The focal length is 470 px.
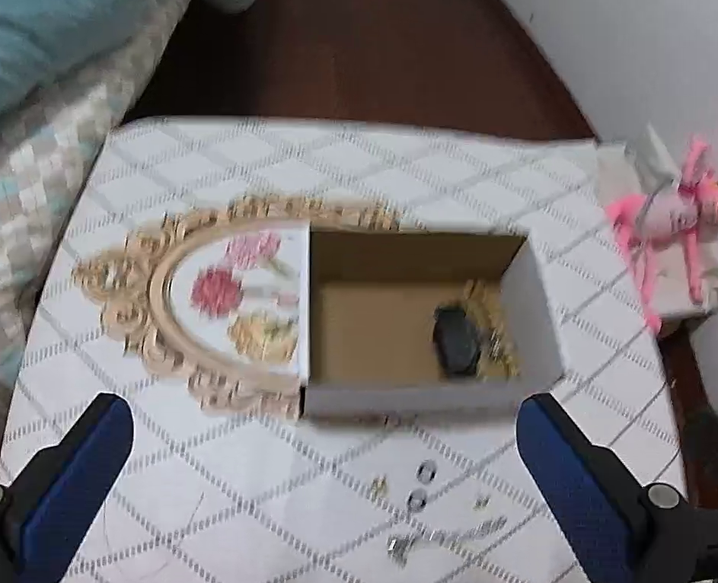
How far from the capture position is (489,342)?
1.239 feet

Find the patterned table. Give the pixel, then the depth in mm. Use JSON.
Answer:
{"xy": [242, 512], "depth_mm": 288}

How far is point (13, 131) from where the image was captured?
15.78 inches

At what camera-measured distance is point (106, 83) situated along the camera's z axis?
497 mm

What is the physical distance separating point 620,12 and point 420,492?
4.201 ft

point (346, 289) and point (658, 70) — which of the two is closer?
point (346, 289)

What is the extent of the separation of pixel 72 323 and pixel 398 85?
4.050 feet

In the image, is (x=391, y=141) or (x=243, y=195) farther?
(x=391, y=141)

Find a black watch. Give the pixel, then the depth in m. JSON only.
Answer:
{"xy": [457, 339], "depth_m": 0.317}

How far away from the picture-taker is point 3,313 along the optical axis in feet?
1.097

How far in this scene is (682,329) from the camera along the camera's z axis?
0.867 m

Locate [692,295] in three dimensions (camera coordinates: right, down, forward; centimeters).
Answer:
(66.1, 2.0, 75.3)

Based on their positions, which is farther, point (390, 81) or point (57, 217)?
point (390, 81)

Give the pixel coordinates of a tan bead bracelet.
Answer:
(493, 310)

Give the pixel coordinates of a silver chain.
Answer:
[444, 539]

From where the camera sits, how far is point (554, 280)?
16.68 inches

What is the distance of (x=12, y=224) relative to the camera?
0.358 meters

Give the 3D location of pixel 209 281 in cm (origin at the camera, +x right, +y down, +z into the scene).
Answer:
(-12.6, -0.8, 37.9)

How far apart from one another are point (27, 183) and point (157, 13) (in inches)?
17.83

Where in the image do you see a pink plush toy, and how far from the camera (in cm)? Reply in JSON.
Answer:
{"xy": [672, 223], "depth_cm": 76.7}

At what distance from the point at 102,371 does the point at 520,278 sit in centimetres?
34.2

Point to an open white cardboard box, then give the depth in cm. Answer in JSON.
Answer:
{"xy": [543, 310], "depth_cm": 33.1}

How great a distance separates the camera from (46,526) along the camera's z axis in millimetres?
62
